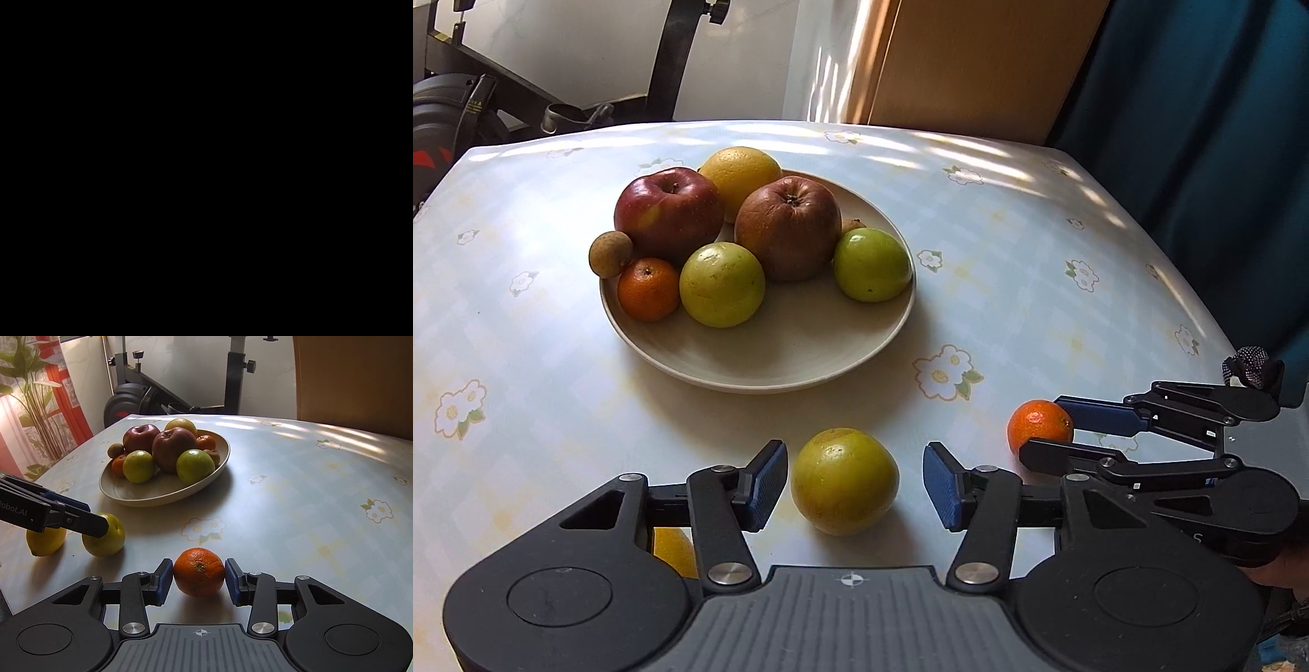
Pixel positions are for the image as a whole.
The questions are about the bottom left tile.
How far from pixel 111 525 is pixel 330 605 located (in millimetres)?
197

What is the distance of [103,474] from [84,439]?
0.715 m

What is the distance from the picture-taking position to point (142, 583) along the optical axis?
3.86 inches

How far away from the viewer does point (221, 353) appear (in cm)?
93.1

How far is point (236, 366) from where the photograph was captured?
70.5 cm

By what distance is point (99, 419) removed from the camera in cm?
121.2

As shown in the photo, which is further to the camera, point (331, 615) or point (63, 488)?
point (63, 488)

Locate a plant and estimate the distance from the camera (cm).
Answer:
[29, 395], 55.8 cm

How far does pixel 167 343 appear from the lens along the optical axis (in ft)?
3.225

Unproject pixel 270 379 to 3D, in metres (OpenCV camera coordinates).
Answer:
(0.323, -0.617, 0.935)

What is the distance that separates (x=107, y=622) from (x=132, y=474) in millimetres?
197

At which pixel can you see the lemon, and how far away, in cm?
[46,540], 20.7 cm

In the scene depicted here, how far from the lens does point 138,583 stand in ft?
0.291

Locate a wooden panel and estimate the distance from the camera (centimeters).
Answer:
[355, 365], 30.8 centimeters

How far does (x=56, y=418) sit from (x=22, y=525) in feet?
2.831

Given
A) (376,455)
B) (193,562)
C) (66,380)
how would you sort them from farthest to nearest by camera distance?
(66,380) → (376,455) → (193,562)

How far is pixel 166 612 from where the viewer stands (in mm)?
163

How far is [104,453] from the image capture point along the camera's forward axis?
17.54 inches

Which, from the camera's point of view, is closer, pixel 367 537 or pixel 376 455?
pixel 367 537

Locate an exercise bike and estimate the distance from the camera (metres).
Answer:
(156, 395), 0.923 metres

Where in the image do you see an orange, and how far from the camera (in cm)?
(199, 571), 13.3 cm

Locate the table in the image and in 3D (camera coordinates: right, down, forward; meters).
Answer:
(311, 512), at (0.113, 0.009, 0.218)

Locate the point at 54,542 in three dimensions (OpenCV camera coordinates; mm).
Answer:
(-184, 45, 219)
